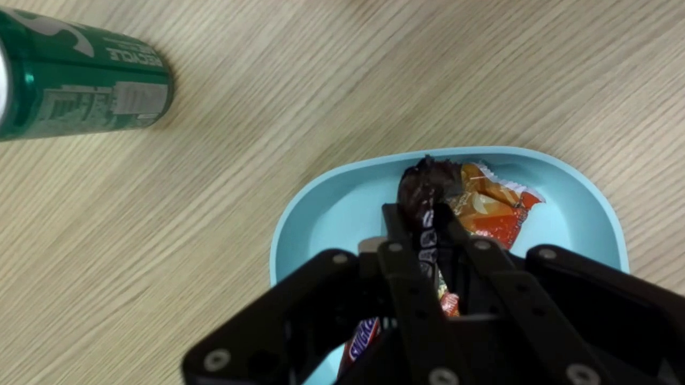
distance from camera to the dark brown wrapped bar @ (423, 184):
15.4cm
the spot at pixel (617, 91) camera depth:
20.4cm
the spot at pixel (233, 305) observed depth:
26.9cm
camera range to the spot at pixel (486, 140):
22.0cm
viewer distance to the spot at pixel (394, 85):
22.3cm
